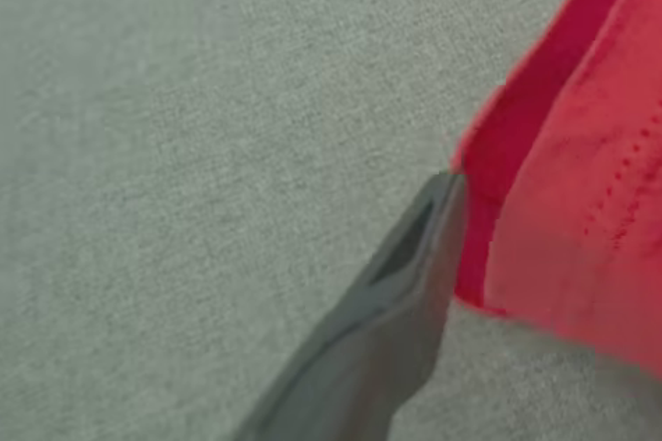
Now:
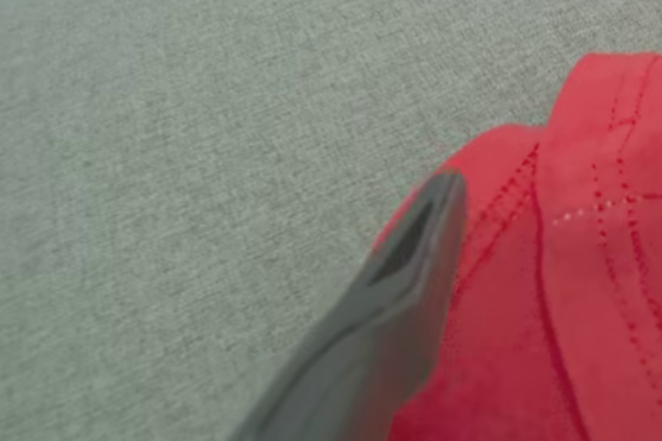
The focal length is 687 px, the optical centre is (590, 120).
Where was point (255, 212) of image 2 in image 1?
[355, 33]
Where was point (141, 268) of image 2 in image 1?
[269, 68]
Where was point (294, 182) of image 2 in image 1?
[385, 13]
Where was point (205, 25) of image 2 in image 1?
out of view
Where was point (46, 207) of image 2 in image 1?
[193, 32]
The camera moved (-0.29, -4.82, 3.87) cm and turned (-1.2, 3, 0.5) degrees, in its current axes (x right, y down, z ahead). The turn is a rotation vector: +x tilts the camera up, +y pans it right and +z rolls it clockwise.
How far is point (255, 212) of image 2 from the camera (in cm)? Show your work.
Same point in image 1: (355, 33)
Lens distortion: small
With the camera's turn undone = (355, 33) rotated by (1.2, -3, -0.5) degrees = (312, 19)
Shift in y = 19 - 212 = -193 px
Pixels from centre = 19 - 120 = -101 px
Depth = (focal length × move down - pixels from centre × move ahead) / shift = (687 × (-4.82) - (-101) × 3.87) / (-193) = (-3311.34 - (-390.87)) / (-193) = -2920.47 / (-193) = 15.1 cm
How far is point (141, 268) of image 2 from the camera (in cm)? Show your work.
Same point in image 1: (269, 68)
Lens distortion: small
With the camera's turn undone = (269, 68) rotated by (1.2, -3, -0.5) degrees = (223, 55)
Shift in y = 55 - 268 = -213 px
Pixels from centre = 55 - 120 = -65 px
Depth = (focal length × move down - pixels from centre × move ahead) / shift = (687 × (-4.82) - (-65) × 3.87) / (-213) = (-3311.34 - (-251.55)) / (-213) = -3059.79 / (-213) = 14.4 cm
